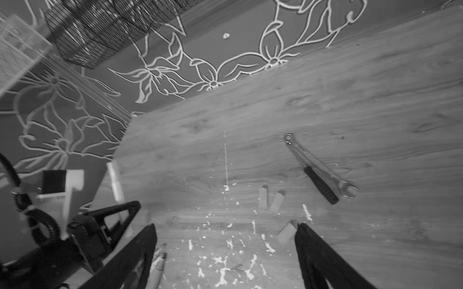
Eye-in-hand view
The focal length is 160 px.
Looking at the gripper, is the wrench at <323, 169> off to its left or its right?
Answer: Confirmed: right.
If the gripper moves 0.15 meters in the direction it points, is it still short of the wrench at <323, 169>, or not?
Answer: Yes.
